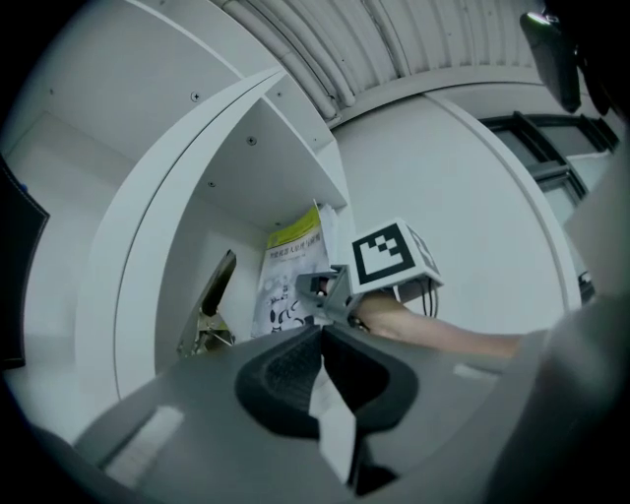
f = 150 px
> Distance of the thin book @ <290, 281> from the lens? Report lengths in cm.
~27.3 centimetres.
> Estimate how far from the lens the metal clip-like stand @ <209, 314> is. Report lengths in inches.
~4.9 inches.
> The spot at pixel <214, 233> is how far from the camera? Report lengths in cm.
~28.3 centimetres.
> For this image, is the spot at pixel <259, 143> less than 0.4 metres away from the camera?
Yes.
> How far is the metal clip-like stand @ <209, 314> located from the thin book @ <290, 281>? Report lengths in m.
~0.161 metres.
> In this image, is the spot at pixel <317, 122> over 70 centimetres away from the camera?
No.
